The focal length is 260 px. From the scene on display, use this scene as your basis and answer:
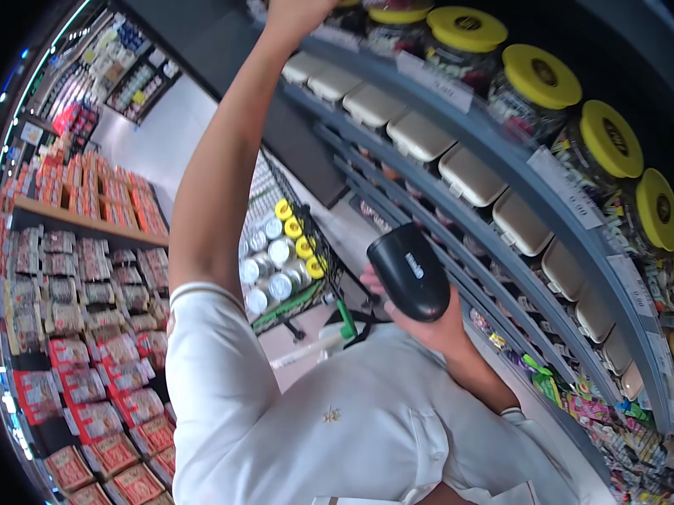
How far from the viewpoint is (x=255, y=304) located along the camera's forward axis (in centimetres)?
90.3

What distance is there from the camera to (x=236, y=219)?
250mm

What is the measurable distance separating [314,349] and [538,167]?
0.589 meters

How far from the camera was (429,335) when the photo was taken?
0.836ft

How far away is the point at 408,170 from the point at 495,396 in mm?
429

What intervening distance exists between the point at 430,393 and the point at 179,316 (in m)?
0.277

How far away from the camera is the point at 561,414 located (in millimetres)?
848

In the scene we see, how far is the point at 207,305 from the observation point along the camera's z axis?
190 millimetres

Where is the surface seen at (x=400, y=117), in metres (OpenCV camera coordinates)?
(0.109, -0.248, 0.415)

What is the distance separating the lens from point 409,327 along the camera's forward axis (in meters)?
0.259

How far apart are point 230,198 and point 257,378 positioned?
168mm

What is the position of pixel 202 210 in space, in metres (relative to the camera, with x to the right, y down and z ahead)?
(-0.123, -0.039, 0.211)

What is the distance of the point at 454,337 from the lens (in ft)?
0.888

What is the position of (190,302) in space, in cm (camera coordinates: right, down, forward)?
(-12.2, 4.0, 18.7)

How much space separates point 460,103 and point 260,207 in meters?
1.142

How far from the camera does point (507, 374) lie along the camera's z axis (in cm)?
125.2

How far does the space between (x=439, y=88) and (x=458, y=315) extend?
260 millimetres

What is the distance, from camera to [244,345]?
0.673 ft
